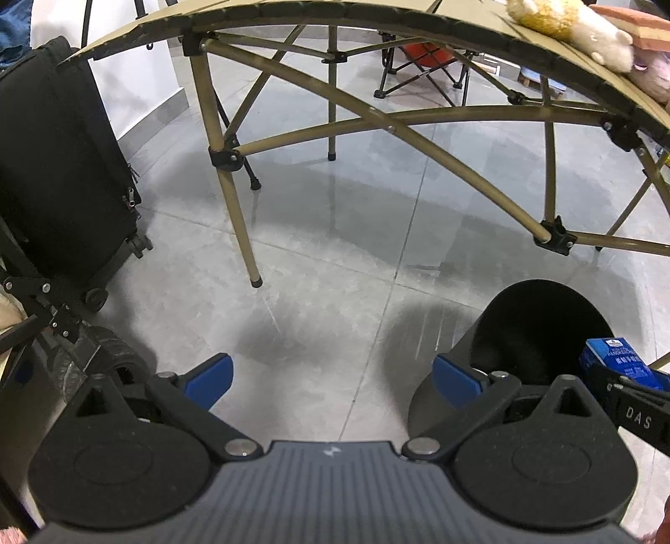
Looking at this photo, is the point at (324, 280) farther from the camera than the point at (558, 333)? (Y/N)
Y
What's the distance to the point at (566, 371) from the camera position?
33.0 centimeters
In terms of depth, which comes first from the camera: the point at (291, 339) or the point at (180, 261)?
the point at (291, 339)
